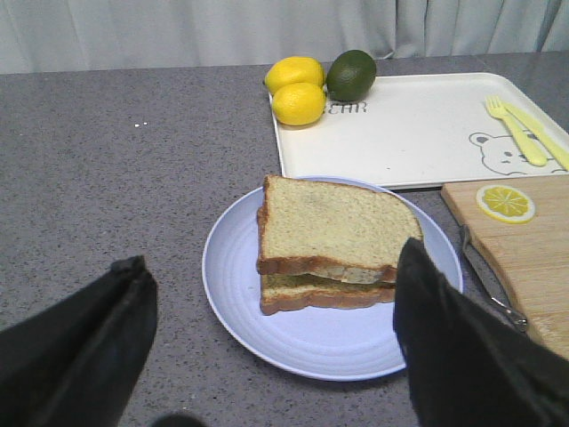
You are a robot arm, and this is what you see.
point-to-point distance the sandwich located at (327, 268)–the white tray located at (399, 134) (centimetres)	30.3
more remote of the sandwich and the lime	lime
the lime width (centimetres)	6.8
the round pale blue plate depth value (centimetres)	34.2
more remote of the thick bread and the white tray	white tray
